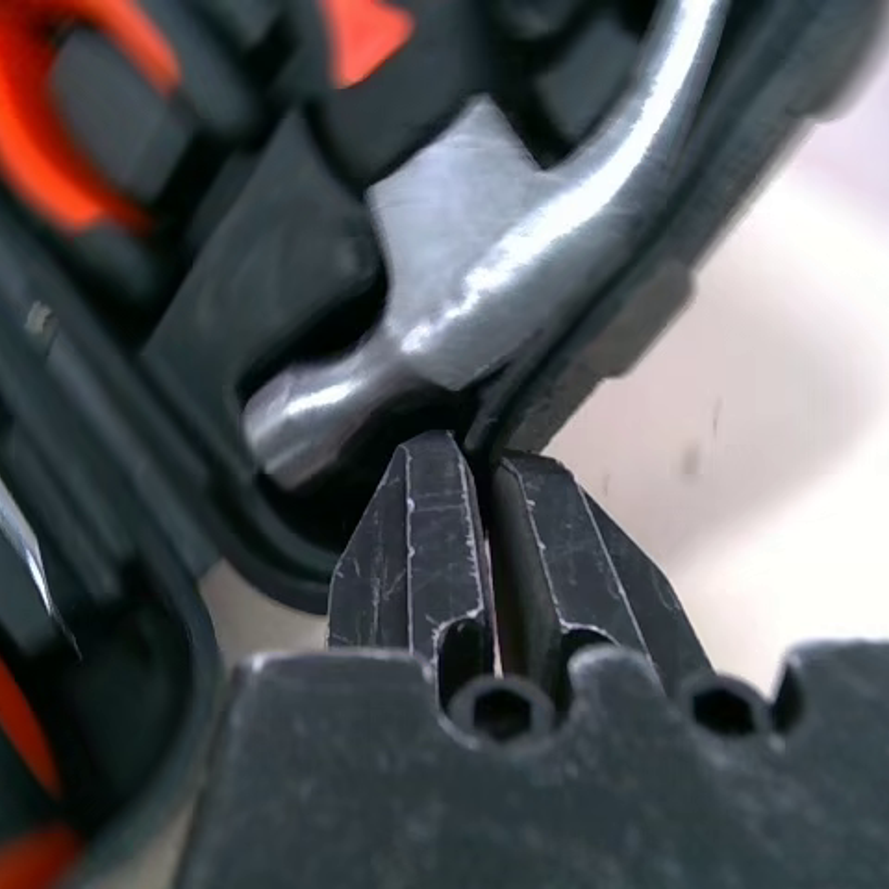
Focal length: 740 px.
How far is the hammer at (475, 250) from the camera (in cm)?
10.0
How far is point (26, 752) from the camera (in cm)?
11.6
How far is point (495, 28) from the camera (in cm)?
10.2
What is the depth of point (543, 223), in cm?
9.7
